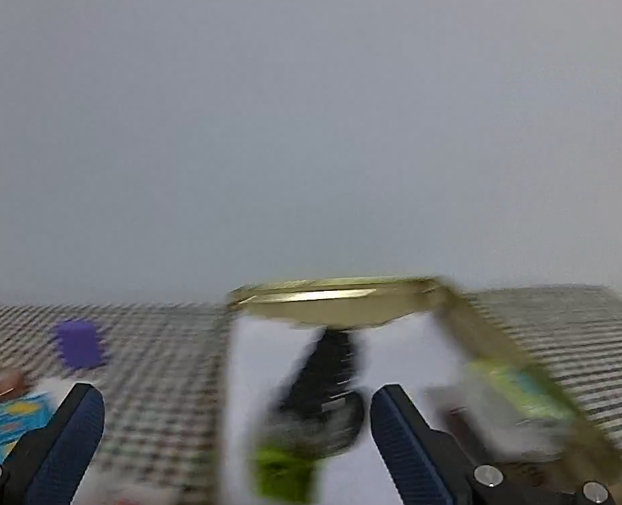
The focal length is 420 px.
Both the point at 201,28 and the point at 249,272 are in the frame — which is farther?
the point at 249,272

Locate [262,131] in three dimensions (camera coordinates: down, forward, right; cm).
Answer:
(-11.5, 38.3, -4.4)

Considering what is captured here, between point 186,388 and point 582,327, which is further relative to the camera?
point 582,327

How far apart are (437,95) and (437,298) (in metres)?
0.204

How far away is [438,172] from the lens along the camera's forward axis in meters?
0.420

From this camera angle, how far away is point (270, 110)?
0.378 meters

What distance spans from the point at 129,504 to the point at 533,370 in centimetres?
22.8

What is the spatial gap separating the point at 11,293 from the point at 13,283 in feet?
0.042

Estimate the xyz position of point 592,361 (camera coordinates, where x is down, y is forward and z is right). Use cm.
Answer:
(8.4, 28.0, 23.9)

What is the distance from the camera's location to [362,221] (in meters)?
0.425

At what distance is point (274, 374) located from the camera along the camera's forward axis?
27.5cm

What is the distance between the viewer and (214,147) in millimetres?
381

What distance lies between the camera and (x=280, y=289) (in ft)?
1.153

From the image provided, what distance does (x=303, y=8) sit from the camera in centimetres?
35.0

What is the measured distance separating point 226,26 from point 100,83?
0.439ft

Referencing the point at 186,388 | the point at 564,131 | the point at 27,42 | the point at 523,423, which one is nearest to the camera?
the point at 523,423

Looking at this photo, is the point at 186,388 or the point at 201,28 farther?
the point at 201,28

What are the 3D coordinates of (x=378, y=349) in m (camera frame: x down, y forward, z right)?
(0.072, 0.307, 0.052)

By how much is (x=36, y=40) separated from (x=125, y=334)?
315mm

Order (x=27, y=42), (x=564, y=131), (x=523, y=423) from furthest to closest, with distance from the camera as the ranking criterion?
(x=564, y=131), (x=27, y=42), (x=523, y=423)

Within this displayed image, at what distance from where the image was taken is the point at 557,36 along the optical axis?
0.388 meters

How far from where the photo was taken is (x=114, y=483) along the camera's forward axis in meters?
0.150

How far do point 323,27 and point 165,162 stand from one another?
20.3 centimetres
